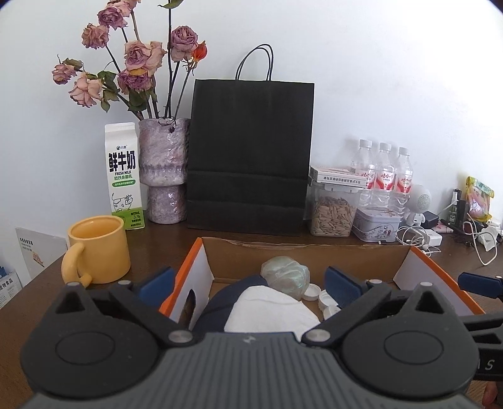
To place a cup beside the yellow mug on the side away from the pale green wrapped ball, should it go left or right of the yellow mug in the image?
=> Left
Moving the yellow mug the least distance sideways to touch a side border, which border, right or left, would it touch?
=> Left
